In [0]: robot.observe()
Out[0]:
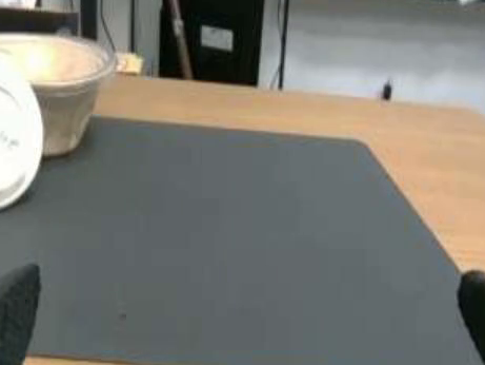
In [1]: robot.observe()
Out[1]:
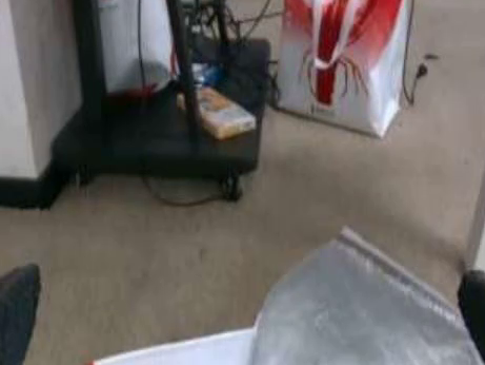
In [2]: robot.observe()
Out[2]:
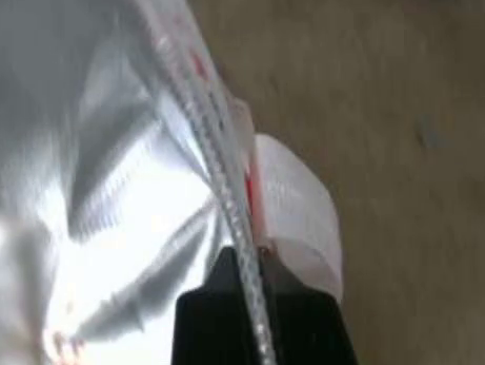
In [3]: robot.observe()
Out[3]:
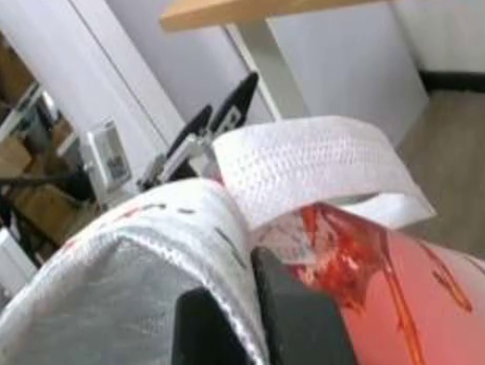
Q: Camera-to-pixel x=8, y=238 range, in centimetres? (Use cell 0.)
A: 34.3 centimeters
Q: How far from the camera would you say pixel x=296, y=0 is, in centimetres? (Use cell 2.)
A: 79.7 centimeters
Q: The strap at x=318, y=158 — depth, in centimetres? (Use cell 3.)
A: 19.2 centimeters
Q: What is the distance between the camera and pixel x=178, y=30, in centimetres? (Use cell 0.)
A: 273.9 centimeters
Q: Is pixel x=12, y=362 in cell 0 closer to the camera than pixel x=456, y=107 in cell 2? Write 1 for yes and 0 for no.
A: 1
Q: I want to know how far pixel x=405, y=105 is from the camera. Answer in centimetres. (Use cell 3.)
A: 156.3 centimeters
